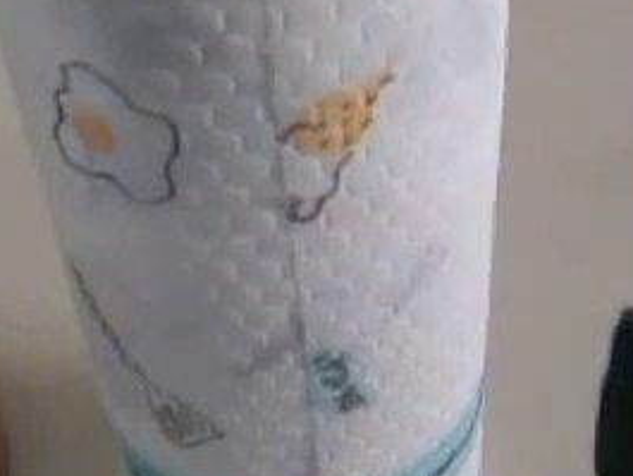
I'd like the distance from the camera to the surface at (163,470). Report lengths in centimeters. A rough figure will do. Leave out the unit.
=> 23
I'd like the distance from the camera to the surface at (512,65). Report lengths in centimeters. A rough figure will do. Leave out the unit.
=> 43
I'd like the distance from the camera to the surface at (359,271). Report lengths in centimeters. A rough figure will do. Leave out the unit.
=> 18
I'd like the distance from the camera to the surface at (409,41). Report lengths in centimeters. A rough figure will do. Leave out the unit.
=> 15
